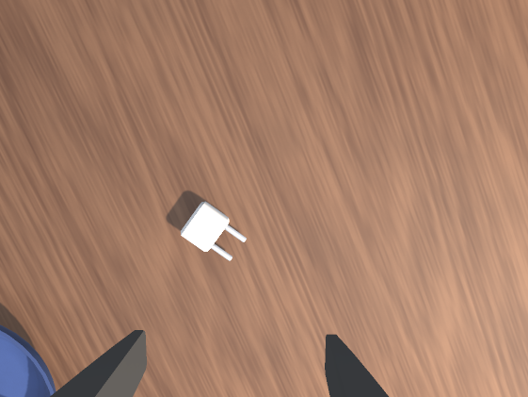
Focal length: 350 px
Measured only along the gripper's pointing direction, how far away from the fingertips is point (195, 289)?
~6.8 in.
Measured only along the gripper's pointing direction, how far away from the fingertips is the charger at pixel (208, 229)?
~6.2 in.
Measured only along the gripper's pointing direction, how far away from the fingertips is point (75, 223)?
~6.7 in.
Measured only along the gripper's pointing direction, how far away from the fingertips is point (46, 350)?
~6.8 in.
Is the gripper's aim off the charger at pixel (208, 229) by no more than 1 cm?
No.
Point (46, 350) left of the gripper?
Yes.
